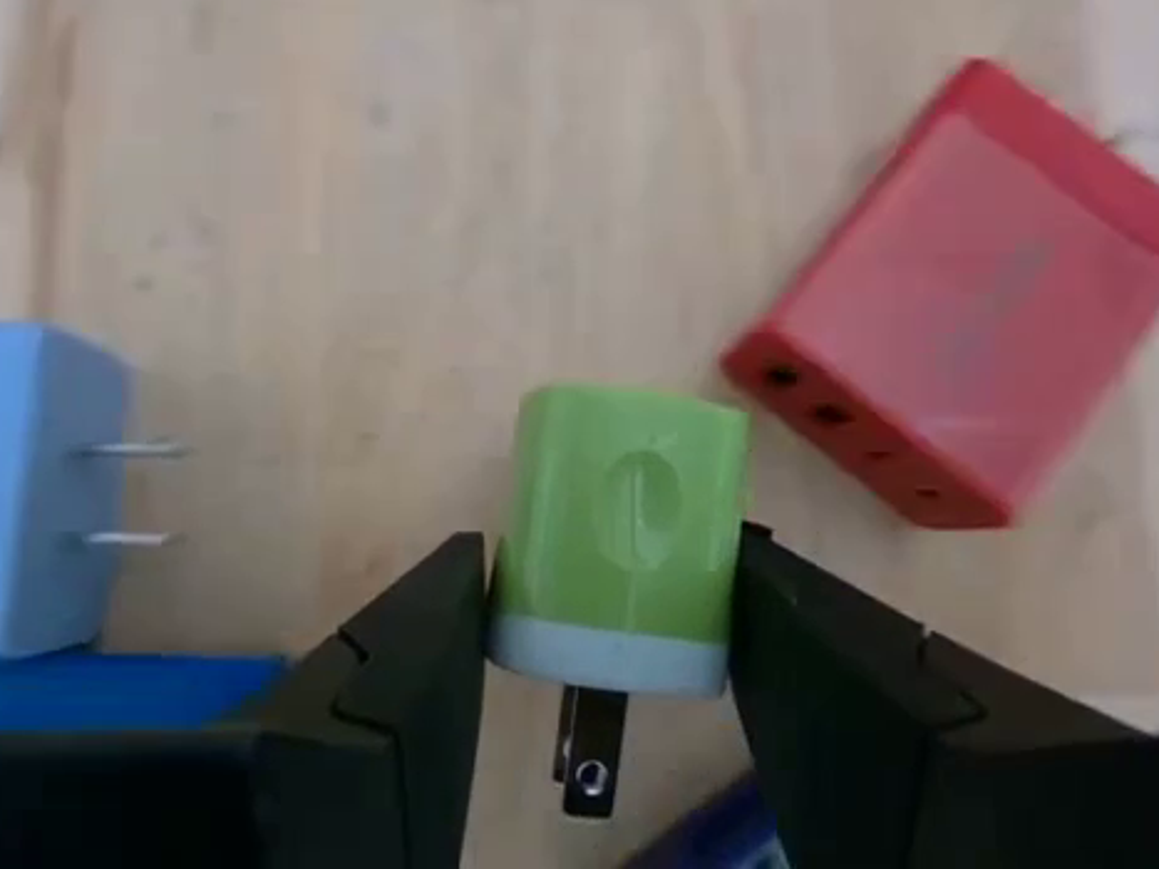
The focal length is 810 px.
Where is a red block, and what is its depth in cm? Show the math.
Location: (941, 346)
Edge pixels: (845, 468), (1100, 142)
Apparent size = sqrt((1100 - 845)^2 + (468 - 142)^2) = 414 px
Real size: about 5.9 cm
Distance = focal length * real size / apparent size = 810 * 5.9 / 414 = 11.5 cm
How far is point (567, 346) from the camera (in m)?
0.14
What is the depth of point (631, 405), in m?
0.10
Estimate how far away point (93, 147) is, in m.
0.14
